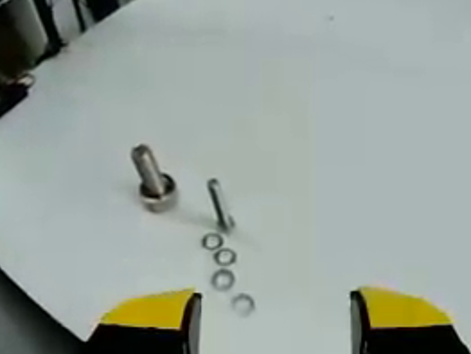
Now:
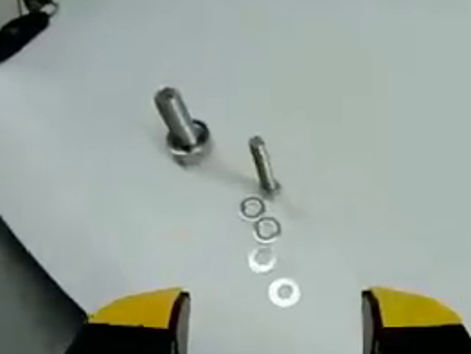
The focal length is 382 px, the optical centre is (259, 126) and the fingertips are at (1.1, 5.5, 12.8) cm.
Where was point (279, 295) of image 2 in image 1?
[240, 309]
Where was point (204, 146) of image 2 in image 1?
[171, 195]
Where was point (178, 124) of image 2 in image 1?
[150, 176]
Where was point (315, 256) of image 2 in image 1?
[272, 278]
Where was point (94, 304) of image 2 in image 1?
[92, 319]
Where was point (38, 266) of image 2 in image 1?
[30, 301]
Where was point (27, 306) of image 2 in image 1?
[18, 341]
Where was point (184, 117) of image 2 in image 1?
[155, 170]
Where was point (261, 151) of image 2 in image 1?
[217, 191]
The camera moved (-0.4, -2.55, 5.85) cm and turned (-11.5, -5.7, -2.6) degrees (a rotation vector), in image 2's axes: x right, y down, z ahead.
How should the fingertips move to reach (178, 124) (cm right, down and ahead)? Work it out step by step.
In image 1: (150, 176)
Lens distortion: small
With the camera's turn undone = (150, 176) rotated by (11.5, 5.7, 2.6) degrees = (190, 95)
Parallax in y = 95 - 124 = -29 px
Pixels from centre = 95 - 126 = -31 px
Depth = (focal length * move down - pixels from centre * move ahead) / parallax = (382 * (-2.55) - (-31) * 5.85) / (-29) = (-974.1 - (-181.35)) / (-29) = -792.75 / (-29) = 27.3 cm
Right of the camera = (x - centre x) * depth / focal length = (178 - 259) * 27.3 / 382 = -5.8 cm
Down from the camera = (y - centre y) * depth / focal length = (124 - 126) * 27.3 / 382 = -0.1 cm
Offset = (right, down, depth) - fingertips = (-5.8, -0.1, 27.3) - (1.1, 5.5, 12.8) = (-6.9, -5.6, 14.5) cm
Is that point where the fingertips would close? no
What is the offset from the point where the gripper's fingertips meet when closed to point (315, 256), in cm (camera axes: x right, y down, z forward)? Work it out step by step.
In image 1: (272, 278)
Lens distortion: small
With the camera's turn undone = (272, 278) rotated by (11.5, 5.7, 2.6) degrees = (304, 197)
Parallax in y = 197 - 256 = -59 px
Pixels from centre = 197 - 126 = 71 px
Depth = (focal length * move down - pixels from centre * move ahead) / parallax = (382 * (-2.55) - 71 * 5.85) / (-59) = (-974.1 - 415.35) / (-59) = -1389.45 / (-59) = 23.6 cm
Right of the camera ≈ 3.6 cm
Down from the camera ≈ 8.4 cm
Offset = (right, down, depth) - fingertips = (3.6, 8.4, 23.6) - (1.1, 5.5, 12.8) = (2.5, 2.9, 10.8) cm
Is that point where the fingertips would close? no
